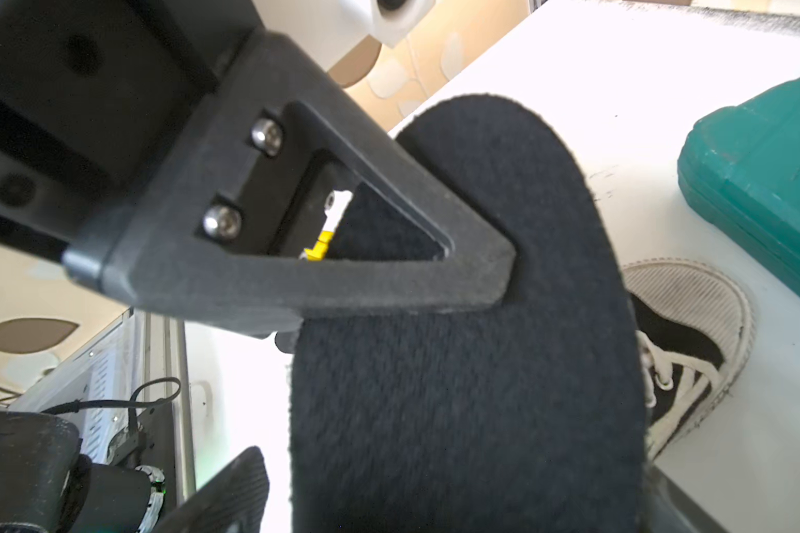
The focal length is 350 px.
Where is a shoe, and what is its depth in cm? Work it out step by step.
Position in the image: (694, 316)
Edges: (682, 259), (705, 417)
Size in pixels = √((705 − 682)² + (417 − 259)²) = 160 px
True size ≈ 8.8 cm
Depth = focal length × true size ÷ size in pixels = 350 × 8.8 ÷ 160 = 19.3 cm
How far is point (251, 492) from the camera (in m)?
0.091
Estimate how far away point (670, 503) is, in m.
0.075
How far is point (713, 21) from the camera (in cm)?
37.9
